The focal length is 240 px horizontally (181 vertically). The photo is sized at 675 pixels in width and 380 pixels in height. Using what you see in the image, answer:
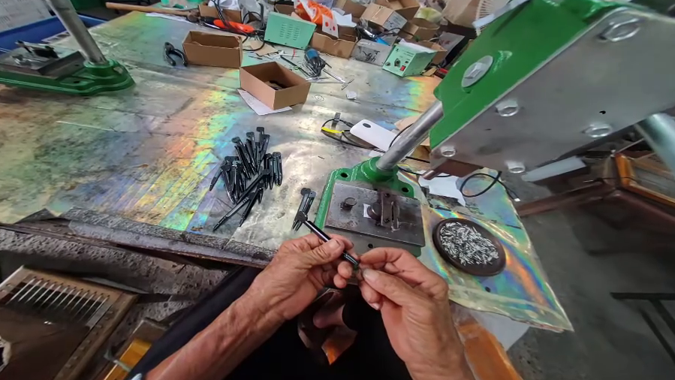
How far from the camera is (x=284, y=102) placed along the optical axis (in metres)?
0.55

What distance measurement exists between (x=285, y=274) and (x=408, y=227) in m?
0.23

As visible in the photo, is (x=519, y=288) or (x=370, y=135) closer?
(x=519, y=288)

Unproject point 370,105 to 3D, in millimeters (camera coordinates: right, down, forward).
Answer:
(92, -323, 662)

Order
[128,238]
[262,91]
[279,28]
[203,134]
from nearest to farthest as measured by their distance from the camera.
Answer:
[128,238], [203,134], [262,91], [279,28]

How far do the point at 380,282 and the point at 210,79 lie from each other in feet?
2.26

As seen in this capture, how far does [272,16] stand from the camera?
2.148 feet

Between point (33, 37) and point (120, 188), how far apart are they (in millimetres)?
1121

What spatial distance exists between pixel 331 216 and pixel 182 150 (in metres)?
0.32

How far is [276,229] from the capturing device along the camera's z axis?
38.3 cm

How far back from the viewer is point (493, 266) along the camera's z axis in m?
0.45

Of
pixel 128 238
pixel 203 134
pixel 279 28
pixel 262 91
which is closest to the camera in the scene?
pixel 128 238

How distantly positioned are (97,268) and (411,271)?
964mm

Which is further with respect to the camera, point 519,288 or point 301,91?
point 301,91

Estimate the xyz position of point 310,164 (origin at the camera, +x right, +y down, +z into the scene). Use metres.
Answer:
(-0.056, -0.069, 0.474)

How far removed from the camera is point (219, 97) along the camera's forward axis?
0.51 metres

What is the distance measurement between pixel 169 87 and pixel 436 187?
0.68 m

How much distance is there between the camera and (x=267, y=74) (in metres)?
0.57

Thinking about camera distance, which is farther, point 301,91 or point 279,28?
point 279,28

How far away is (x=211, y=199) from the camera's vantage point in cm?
37.1

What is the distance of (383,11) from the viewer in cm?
88.0

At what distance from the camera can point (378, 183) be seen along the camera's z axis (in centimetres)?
45.5

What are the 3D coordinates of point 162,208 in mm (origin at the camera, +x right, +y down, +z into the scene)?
(-273, 39, 340)
